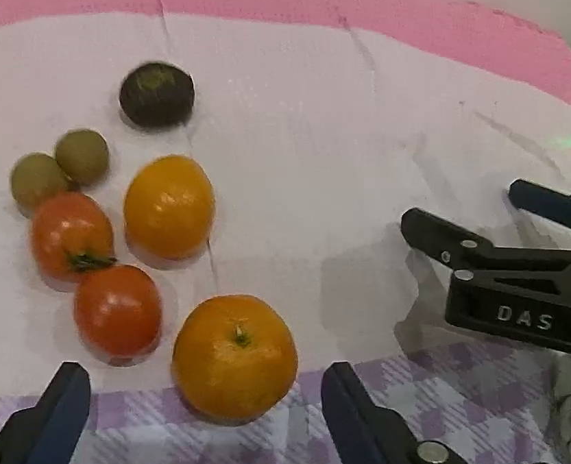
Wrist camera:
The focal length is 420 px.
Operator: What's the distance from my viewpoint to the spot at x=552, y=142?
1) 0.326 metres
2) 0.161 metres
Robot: 1)
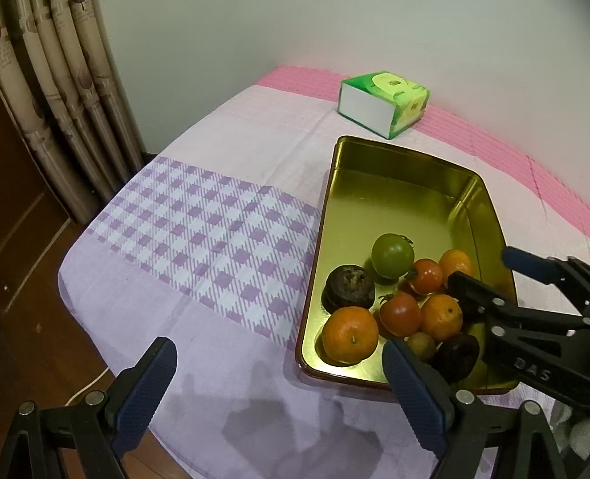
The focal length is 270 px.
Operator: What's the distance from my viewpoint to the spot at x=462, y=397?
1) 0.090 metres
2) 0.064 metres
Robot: 2)
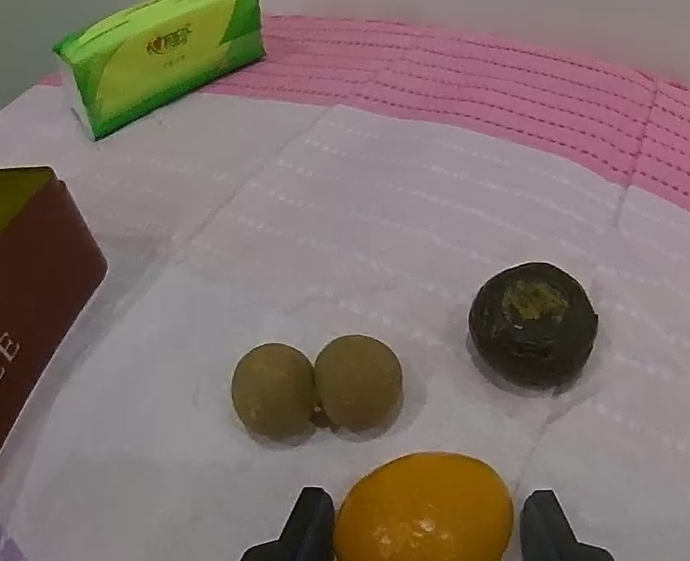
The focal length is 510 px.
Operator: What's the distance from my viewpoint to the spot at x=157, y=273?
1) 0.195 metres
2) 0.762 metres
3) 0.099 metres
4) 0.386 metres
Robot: 1)
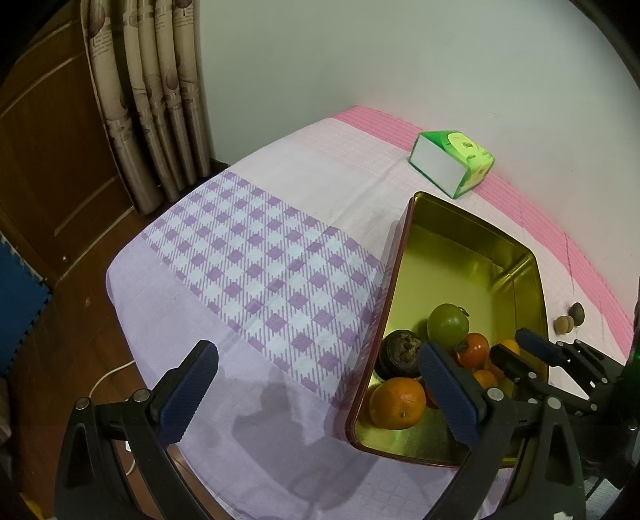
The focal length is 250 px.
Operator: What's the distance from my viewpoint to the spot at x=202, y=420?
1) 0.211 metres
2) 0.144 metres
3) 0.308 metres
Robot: 2)
